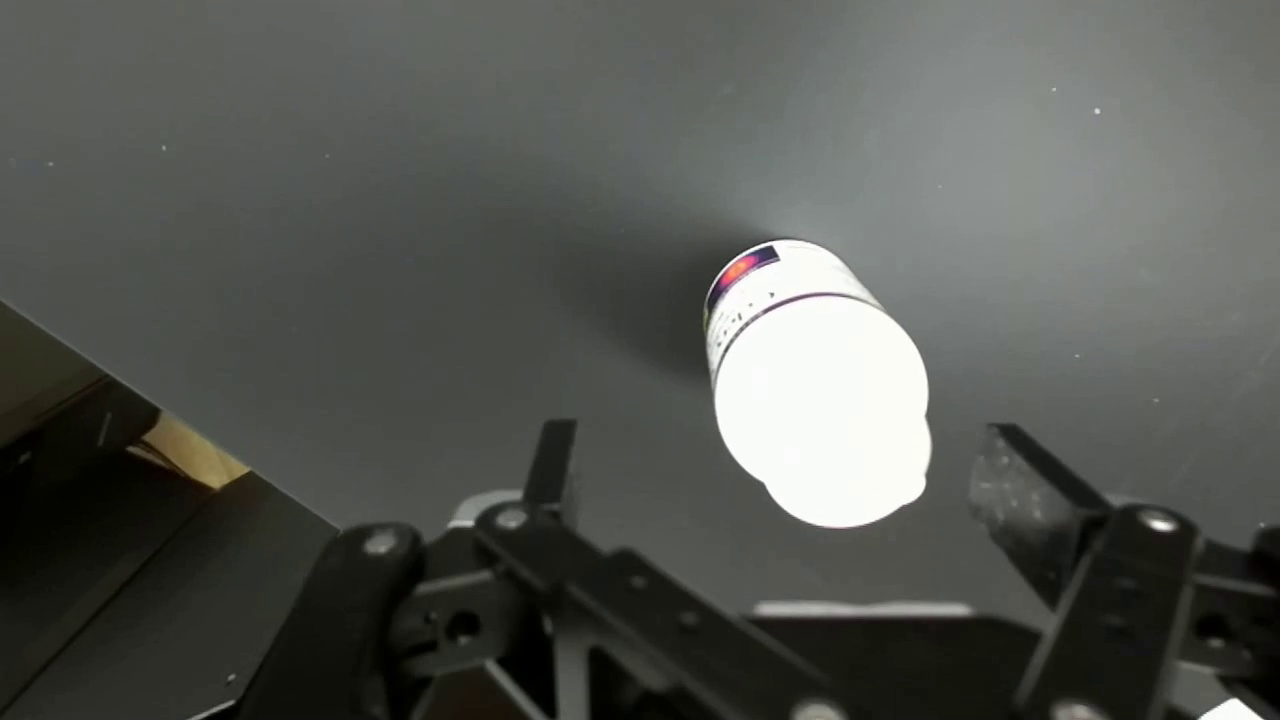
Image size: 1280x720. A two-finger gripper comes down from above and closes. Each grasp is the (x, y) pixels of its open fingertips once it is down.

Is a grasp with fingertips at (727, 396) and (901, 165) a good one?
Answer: No

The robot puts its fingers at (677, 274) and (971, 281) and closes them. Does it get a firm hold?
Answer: No

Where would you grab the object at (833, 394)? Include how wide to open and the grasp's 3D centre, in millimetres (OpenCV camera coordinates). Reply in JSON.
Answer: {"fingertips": [[740, 494], [912, 278]], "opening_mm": 75, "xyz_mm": [47, 8, 194]}

